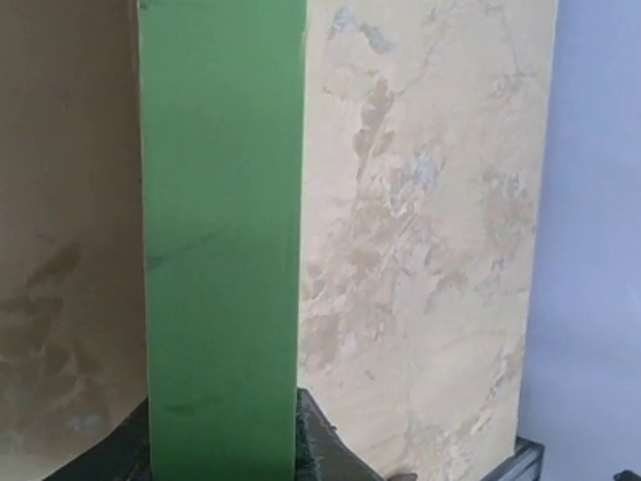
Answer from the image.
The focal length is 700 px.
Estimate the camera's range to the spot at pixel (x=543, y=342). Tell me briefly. The depth is 32.8 inches.
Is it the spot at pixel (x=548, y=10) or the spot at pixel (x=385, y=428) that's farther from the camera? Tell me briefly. The spot at pixel (x=548, y=10), by depth.
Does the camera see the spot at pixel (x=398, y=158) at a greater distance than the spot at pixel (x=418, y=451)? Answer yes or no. No
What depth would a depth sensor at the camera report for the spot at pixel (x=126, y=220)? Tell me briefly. 14.0 inches, roughly.
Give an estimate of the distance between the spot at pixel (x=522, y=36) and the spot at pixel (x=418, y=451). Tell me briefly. The distance is about 15.3 inches.
